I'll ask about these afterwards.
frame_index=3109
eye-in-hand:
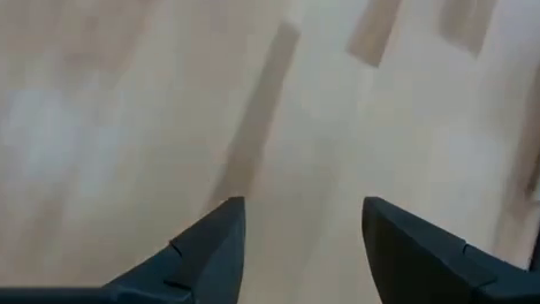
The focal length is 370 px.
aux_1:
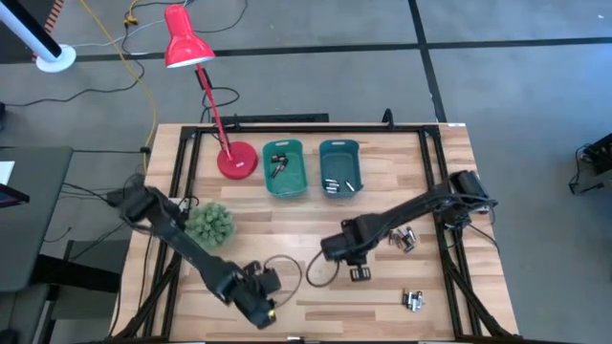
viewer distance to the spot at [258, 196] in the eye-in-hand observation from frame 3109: 13.9 centimeters
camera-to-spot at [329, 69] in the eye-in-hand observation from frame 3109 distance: 14.9 centimeters
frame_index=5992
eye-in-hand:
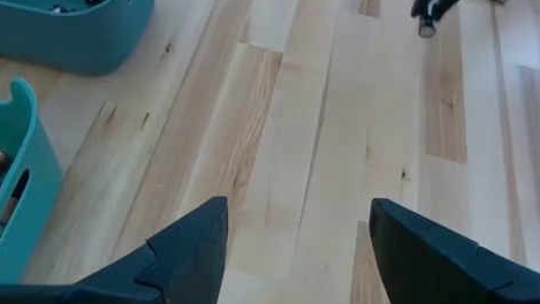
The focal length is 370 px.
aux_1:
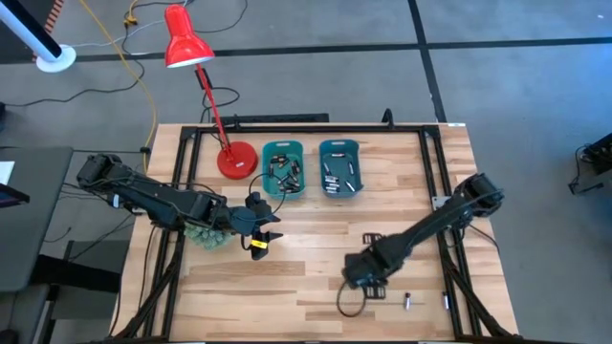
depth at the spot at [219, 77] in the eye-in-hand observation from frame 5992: 33.0 centimeters
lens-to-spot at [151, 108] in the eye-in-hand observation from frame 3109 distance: 13.1 centimeters
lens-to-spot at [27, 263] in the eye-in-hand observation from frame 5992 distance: 23.2 centimeters
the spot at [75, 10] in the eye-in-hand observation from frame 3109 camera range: 12.6 centimeters
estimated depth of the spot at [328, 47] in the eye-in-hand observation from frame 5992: 36.5 centimeters
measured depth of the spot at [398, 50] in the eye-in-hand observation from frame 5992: 37.6 centimeters
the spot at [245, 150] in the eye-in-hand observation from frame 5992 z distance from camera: 30.0 centimeters
